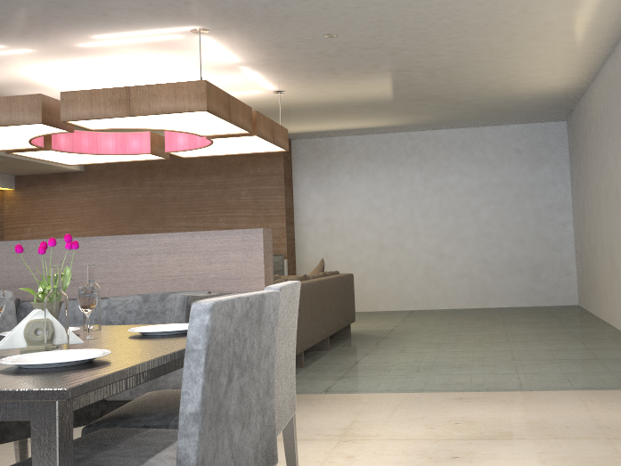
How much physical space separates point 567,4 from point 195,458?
4.90 m

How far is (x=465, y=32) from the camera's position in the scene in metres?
6.01

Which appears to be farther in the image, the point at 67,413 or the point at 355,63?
the point at 355,63

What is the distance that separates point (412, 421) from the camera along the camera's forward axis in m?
3.87

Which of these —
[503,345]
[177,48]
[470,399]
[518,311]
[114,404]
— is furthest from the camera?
[518,311]

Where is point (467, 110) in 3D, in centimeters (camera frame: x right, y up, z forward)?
(192, 149, 949)

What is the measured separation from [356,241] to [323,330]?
4755 millimetres

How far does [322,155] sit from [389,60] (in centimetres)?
452

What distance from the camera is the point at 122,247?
199 inches

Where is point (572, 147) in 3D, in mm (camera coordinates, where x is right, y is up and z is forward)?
(3416, 1114, 10090)

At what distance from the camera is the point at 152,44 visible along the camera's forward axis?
6.06 metres

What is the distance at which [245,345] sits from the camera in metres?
1.55

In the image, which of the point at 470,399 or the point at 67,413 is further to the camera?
the point at 470,399

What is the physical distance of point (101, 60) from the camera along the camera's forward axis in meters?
6.49

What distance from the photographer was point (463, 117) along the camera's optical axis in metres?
9.94

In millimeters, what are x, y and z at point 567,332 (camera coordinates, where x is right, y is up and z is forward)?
(2408, -932, 7316)

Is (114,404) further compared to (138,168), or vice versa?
(138,168)

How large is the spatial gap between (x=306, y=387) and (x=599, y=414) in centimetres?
188

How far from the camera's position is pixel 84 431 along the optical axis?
195cm

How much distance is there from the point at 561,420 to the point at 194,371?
280cm

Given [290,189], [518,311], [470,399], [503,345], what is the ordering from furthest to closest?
[290,189]
[518,311]
[503,345]
[470,399]

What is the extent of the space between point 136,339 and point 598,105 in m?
6.79

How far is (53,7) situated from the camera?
5120 mm
